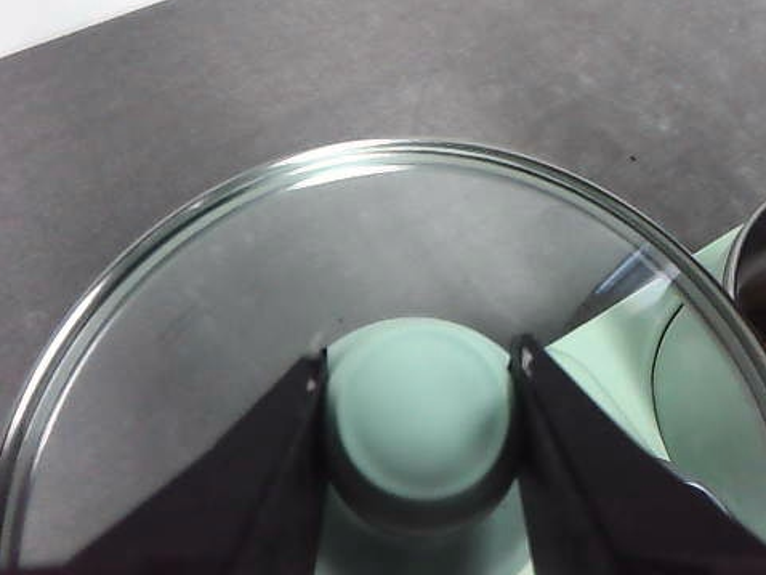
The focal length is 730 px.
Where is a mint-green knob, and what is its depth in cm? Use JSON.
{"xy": [420, 455], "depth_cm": 10.0}
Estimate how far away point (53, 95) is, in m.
0.481
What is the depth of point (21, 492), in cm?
13.5
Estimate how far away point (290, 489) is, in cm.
9.0
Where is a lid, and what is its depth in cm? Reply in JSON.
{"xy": [193, 314], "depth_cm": 16.6}
